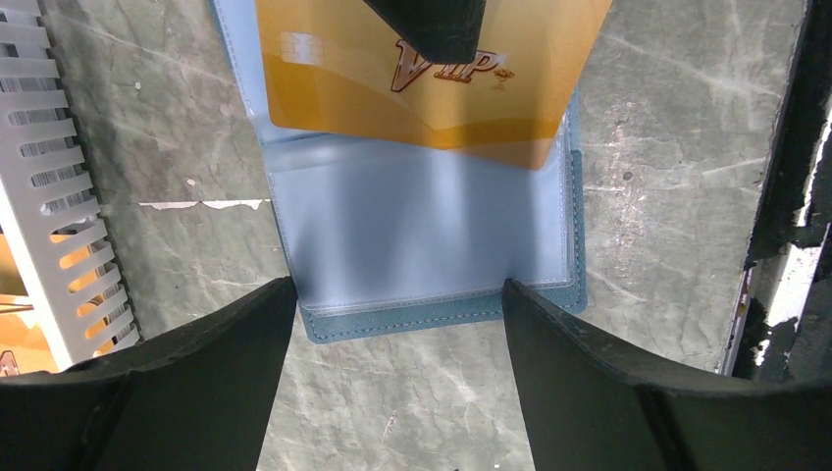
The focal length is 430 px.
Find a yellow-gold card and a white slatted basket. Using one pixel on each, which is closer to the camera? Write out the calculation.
Yellow-gold card: at (353, 85), depth ≈ 11.7 cm
White slatted basket: at (47, 201), depth ≈ 13.9 cm
Compare the depths: 11.7 < 13.9
Closer to the camera: yellow-gold card
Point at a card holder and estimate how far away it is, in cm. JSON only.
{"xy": [414, 223], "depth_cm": 14.1}
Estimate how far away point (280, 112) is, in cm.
12.3
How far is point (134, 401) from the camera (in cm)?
6.4
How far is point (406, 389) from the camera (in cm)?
17.8
